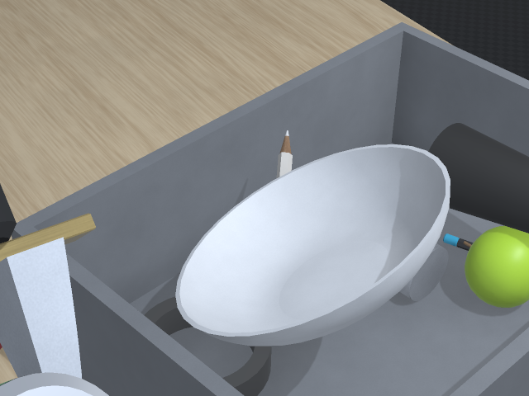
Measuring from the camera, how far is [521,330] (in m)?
0.781

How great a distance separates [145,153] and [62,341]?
621mm

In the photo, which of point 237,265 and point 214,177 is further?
point 214,177

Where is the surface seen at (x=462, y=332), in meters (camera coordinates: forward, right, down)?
(0.778, 0.147, 0.100)

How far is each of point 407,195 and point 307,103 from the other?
7.12 inches

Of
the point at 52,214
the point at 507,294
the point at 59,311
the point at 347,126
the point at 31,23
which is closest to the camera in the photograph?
the point at 59,311

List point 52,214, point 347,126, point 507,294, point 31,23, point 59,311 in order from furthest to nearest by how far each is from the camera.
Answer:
point 31,23 > point 347,126 > point 507,294 > point 52,214 > point 59,311

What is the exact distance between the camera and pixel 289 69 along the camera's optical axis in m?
1.073

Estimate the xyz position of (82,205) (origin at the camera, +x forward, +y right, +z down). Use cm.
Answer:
(71.0, -12.3, 0.5)

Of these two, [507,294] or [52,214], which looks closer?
[52,214]

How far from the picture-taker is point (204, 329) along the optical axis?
24.40 inches

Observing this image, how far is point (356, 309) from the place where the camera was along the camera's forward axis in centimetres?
58.1

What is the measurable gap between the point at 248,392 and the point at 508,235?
0.224 m

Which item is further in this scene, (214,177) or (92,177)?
(92,177)

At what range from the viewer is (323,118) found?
0.870 meters

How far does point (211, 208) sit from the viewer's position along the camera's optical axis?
81.6cm

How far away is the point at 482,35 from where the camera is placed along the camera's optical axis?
9.403 feet

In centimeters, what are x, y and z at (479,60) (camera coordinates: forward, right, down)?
(85.9, 17.6, -11.3)

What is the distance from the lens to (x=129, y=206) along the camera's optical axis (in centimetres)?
74.6

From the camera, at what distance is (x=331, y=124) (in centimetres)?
88.2

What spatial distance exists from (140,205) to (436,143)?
0.744ft

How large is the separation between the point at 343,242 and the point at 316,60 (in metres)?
0.418

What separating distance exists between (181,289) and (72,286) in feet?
0.229
